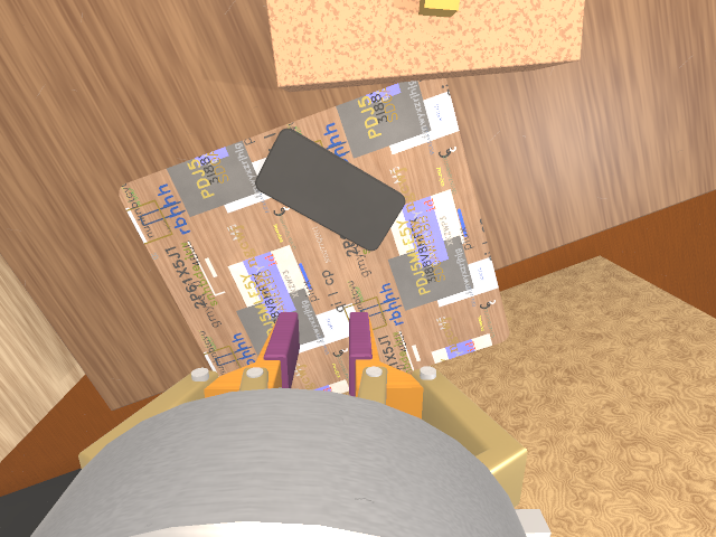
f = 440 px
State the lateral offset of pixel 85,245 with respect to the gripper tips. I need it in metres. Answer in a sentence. Measured sideways from the fingers, the position of pixel 85,245 is 0.27 metres to the left.
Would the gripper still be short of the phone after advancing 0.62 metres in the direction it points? no
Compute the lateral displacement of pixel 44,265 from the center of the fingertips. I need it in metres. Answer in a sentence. The lateral offset of pixel 44,265 from the gripper fingertips is 0.32 metres to the left.
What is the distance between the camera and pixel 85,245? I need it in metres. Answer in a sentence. Seen from the camera, pixel 85,245 lies at a depth of 0.46 metres.
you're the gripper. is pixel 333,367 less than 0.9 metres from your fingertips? yes
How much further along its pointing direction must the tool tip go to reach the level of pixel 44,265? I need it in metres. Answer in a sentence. Moving straight along its axis, the tool tip reaches the level of pixel 44,265 after 0.30 metres.
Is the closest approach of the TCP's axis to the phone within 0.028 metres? yes
